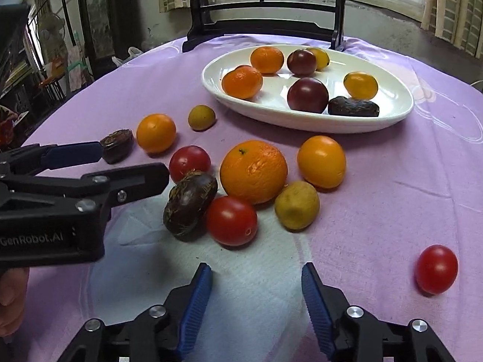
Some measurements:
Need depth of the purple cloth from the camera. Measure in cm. 16.5 cm
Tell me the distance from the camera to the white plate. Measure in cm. 22.9 cm
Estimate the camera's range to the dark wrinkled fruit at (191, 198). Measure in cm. 12.1 cm
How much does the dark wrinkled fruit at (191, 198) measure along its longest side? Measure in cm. 4.0 cm
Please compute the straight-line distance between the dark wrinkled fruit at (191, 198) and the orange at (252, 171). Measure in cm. 3.9 cm
